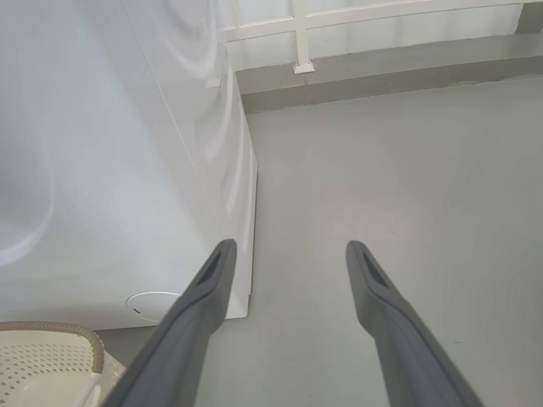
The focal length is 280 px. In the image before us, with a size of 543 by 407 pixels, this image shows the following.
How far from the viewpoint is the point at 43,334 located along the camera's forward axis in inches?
14.27

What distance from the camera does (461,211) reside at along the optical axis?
0.560 meters

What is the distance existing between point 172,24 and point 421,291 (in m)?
0.508

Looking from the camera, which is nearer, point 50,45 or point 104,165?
point 50,45

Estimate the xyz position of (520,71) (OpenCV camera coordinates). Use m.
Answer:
(0.846, -0.452, 0.908)

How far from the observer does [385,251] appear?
519 mm

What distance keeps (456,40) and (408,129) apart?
1.889 ft

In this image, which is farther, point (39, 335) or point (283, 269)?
point (283, 269)

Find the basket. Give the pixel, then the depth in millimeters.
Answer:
(7, 362), 407 millimeters

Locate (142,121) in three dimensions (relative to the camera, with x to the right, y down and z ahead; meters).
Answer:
(-0.095, -0.060, 0.212)

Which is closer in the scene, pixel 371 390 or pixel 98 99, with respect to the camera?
pixel 98 99

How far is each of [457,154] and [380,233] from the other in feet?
1.142

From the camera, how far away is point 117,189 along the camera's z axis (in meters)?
0.250

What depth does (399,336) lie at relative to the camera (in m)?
0.065

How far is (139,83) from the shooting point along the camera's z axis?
0.694ft

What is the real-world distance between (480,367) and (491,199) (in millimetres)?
370

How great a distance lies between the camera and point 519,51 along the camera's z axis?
3.020 ft

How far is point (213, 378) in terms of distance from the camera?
0.402 m
